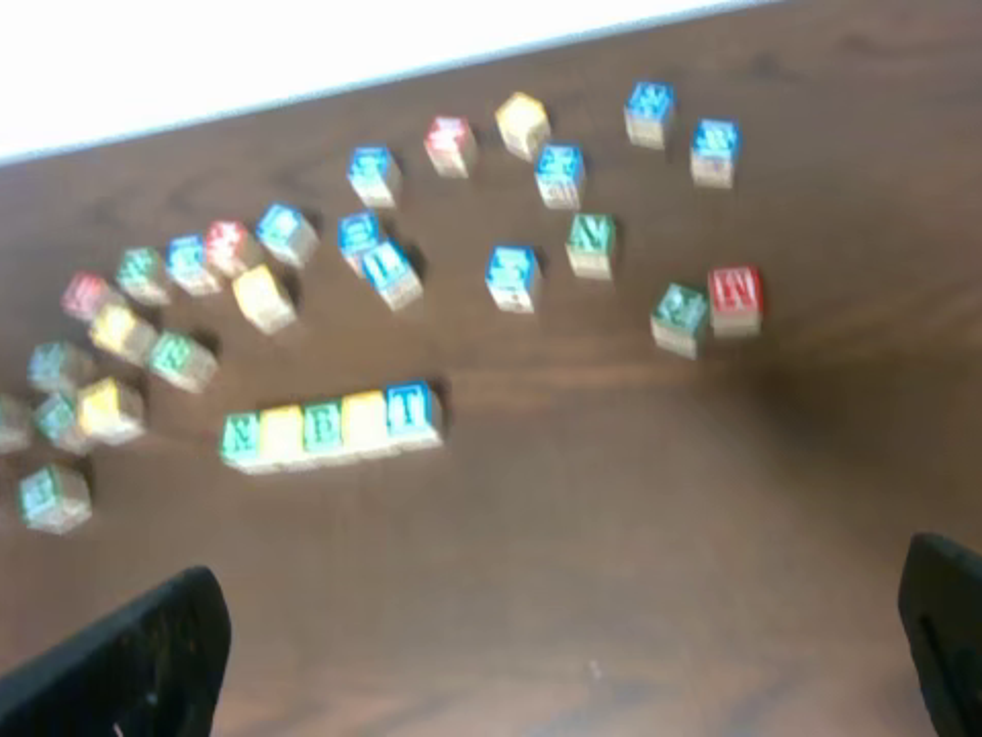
Which is farther from the spot the photo was taken from, the yellow-faced wooden cube at <520, 115> or the yellow cube at <367, 437>? Tell me briefly.
Answer:
It's the yellow-faced wooden cube.
